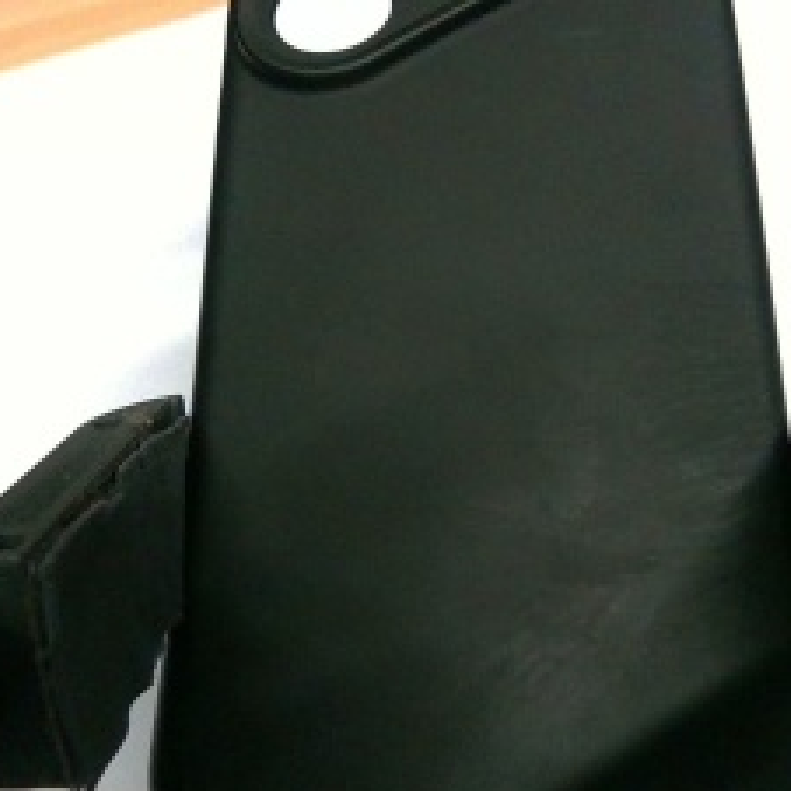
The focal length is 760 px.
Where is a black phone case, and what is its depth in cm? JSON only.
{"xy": [495, 656], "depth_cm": 7.9}
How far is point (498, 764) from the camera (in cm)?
7.7
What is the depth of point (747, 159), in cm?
9.4
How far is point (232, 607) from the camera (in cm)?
8.1
